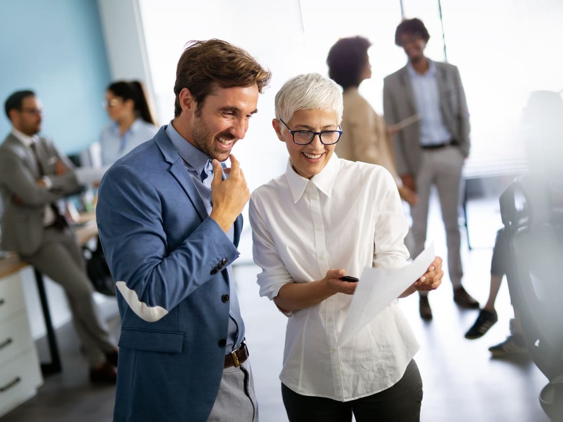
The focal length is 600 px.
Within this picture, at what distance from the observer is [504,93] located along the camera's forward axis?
4402mm

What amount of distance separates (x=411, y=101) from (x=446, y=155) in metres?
0.45

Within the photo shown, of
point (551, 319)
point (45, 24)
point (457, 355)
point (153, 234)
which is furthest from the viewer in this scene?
point (45, 24)

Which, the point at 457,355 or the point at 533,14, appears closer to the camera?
the point at 457,355

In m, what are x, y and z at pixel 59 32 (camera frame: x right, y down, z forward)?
(-1.92, -1.55, 5.17)

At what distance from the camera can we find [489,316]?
3.61 metres

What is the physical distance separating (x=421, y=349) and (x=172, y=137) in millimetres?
2531

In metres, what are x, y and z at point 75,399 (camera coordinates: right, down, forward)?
(-1.24, 1.13, 3.58)

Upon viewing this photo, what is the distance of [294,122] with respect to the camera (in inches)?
58.6

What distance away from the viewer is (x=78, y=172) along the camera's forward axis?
152 inches

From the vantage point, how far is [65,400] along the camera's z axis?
358cm

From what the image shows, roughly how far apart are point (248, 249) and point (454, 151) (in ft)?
8.16

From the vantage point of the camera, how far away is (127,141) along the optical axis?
3958mm

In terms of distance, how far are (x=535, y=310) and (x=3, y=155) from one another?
3.09 metres

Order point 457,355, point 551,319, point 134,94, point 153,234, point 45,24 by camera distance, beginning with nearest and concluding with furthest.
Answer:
point 153,234 < point 551,319 < point 457,355 < point 134,94 < point 45,24

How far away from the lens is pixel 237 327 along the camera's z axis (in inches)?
59.0

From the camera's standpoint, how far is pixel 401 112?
412 cm

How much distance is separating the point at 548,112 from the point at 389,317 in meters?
3.15

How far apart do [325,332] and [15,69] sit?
13.4 ft

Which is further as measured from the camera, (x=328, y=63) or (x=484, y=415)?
(x=328, y=63)

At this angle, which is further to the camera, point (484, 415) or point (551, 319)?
point (484, 415)

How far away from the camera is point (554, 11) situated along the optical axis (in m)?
3.85

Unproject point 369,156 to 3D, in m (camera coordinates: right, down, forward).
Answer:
(0.51, -0.32, 3.48)
